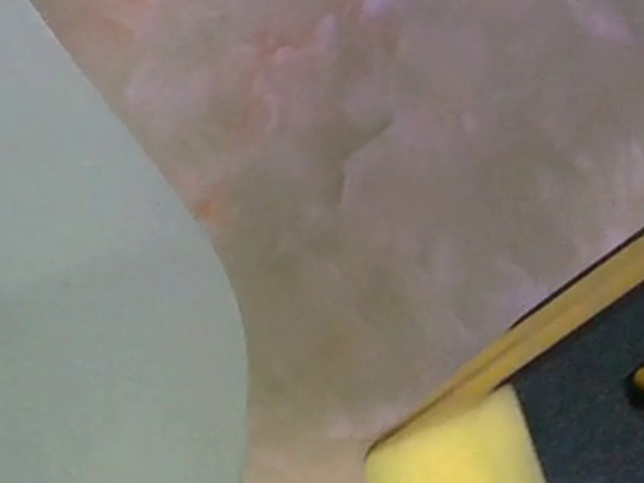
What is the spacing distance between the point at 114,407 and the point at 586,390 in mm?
83

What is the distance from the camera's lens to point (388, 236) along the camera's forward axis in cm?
19.2

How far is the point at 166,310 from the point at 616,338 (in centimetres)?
8.6

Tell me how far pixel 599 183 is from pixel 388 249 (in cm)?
7.2

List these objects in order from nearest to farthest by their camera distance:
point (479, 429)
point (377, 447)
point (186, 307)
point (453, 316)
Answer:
1. point (479, 429)
2. point (377, 447)
3. point (186, 307)
4. point (453, 316)

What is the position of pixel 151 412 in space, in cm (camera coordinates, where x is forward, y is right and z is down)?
(15.4, -3.1, 3.1)

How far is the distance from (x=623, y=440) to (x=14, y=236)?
4.09 inches

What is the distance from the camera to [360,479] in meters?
0.174

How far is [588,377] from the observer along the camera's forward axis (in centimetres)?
10.5

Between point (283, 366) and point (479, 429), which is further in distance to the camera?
point (283, 366)

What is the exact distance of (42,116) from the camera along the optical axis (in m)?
0.157

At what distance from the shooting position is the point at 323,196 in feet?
0.609

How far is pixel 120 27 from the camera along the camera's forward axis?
17.0 centimetres

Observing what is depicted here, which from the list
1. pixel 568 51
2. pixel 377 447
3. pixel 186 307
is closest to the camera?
pixel 377 447

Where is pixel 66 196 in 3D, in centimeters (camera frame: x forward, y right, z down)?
(15.6, -4.8, -0.8)

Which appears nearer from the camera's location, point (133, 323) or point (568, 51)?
point (133, 323)

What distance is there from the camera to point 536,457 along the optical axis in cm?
10.8

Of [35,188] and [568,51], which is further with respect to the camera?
[568,51]

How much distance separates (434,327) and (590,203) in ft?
0.208

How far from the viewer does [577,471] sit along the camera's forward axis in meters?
0.107

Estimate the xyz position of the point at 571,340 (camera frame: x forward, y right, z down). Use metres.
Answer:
(0.107, 0.030, 0.012)

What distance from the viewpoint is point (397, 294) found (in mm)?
189
